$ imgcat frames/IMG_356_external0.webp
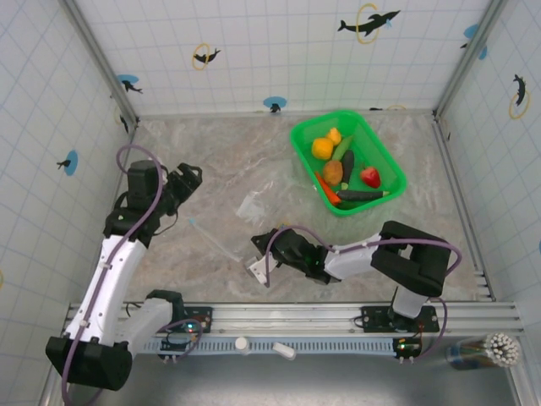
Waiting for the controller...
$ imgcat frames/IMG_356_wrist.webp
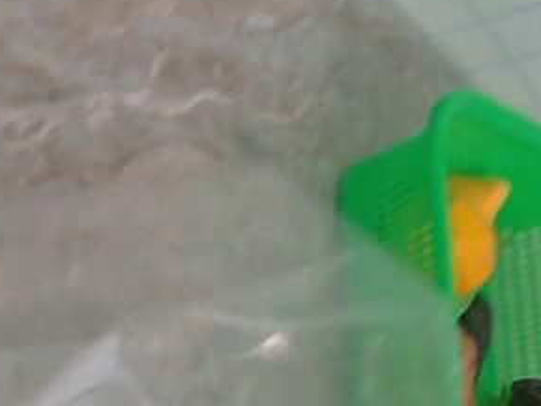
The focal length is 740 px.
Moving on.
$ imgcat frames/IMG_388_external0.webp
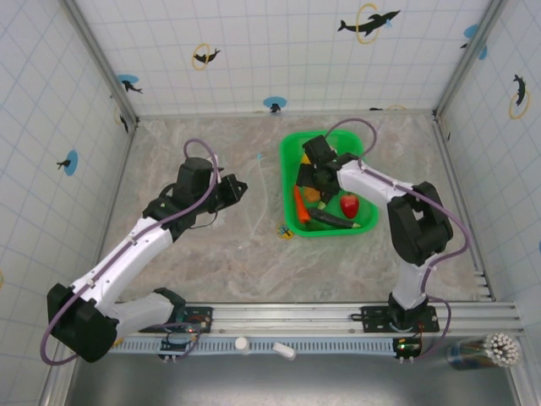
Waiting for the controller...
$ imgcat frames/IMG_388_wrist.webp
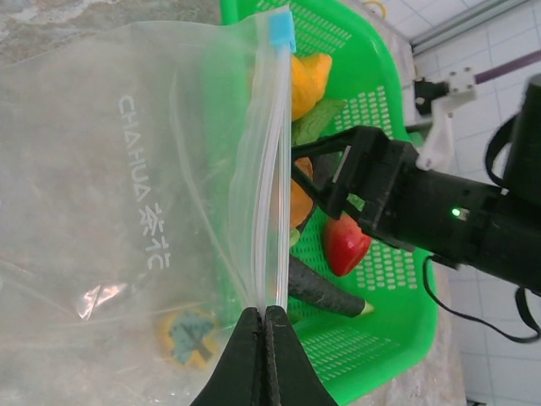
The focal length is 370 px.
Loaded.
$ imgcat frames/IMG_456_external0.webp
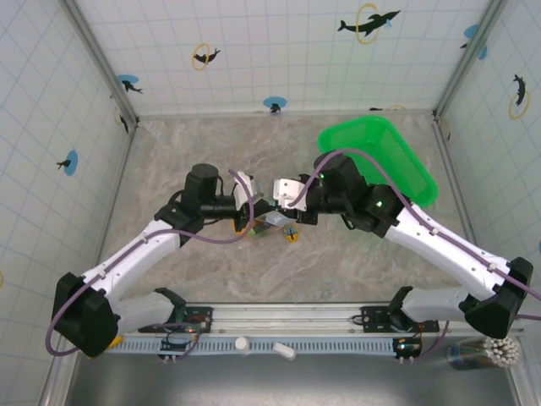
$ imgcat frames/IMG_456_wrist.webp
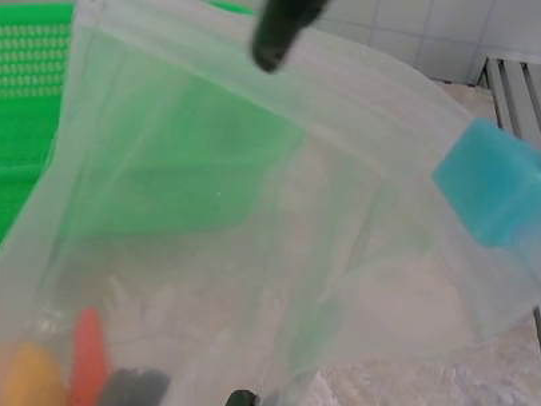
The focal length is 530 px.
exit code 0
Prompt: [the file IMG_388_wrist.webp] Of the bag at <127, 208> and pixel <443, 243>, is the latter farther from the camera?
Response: no

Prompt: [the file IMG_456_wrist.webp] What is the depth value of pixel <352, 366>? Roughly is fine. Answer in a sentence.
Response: Pixel <352, 366> has a depth from the camera of 14 in.

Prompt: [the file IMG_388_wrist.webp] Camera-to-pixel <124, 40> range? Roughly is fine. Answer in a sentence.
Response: Seen from the camera, pixel <124, 40> lies at a depth of 13 in.

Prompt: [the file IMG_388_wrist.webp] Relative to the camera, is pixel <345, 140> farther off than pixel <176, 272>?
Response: no

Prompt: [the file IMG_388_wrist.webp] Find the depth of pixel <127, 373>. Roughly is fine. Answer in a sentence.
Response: Pixel <127, 373> has a depth from the camera of 11 in.

